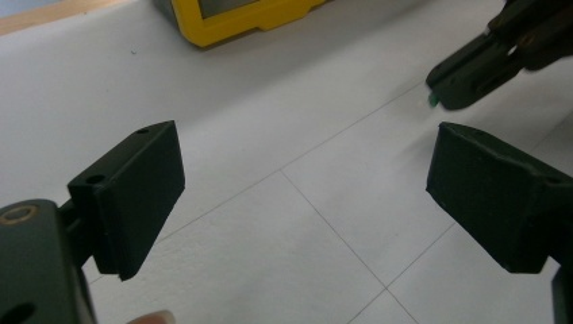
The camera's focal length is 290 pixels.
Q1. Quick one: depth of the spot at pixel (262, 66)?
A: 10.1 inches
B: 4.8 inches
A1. A

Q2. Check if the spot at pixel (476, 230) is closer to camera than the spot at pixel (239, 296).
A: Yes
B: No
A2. A

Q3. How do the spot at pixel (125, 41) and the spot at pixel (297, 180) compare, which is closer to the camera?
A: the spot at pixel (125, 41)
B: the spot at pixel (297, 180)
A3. B

